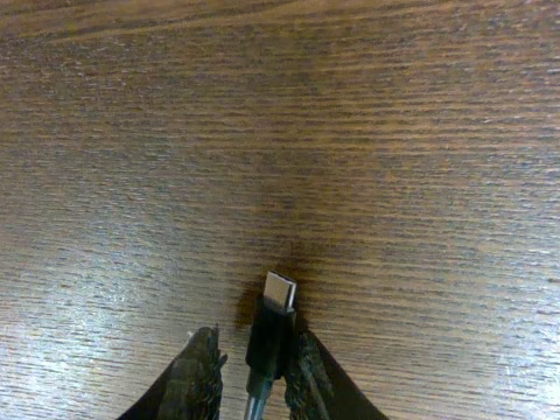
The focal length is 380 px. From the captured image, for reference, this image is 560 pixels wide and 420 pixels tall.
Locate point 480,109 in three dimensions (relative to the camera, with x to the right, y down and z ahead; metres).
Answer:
(0.037, -0.019, 0.073)

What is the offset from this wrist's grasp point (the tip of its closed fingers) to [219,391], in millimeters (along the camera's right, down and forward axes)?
(-11, 15, 7)

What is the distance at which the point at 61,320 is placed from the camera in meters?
0.113

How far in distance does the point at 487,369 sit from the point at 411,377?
1.7 cm

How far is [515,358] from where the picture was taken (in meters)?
0.086

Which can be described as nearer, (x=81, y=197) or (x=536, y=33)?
(x=536, y=33)

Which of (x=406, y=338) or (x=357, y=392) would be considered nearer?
(x=357, y=392)

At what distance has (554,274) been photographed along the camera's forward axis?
79 millimetres

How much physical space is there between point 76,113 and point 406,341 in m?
0.097

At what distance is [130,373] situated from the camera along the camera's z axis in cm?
11.3

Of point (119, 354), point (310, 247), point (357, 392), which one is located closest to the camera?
point (357, 392)

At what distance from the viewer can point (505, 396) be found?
0.291ft

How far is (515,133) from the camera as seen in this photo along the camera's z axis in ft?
0.239

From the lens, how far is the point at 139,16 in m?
0.081

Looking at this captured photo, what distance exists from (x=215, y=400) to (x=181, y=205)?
5.1 cm

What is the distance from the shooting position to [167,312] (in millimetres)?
103

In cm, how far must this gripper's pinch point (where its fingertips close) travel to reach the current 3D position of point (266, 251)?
2.5

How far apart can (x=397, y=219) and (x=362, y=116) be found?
2.3cm

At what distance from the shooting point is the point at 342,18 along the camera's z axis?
73 millimetres

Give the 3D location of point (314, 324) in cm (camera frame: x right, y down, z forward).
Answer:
(0.8, 2.8, 9.4)

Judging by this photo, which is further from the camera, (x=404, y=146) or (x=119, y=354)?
(x=119, y=354)

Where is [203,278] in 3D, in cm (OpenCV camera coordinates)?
(-2.0, 1.8, 9.7)

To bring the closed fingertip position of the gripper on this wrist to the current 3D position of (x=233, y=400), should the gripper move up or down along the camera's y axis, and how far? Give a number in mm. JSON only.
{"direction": "down", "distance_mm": 20}

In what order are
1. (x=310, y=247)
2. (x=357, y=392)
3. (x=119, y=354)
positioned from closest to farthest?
1. (x=357, y=392)
2. (x=310, y=247)
3. (x=119, y=354)

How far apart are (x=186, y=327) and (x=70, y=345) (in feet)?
0.143

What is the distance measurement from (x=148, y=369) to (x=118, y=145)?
67 mm

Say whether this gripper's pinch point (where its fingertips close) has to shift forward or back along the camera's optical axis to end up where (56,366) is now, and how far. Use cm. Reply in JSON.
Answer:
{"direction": "forward", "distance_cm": 2.5}
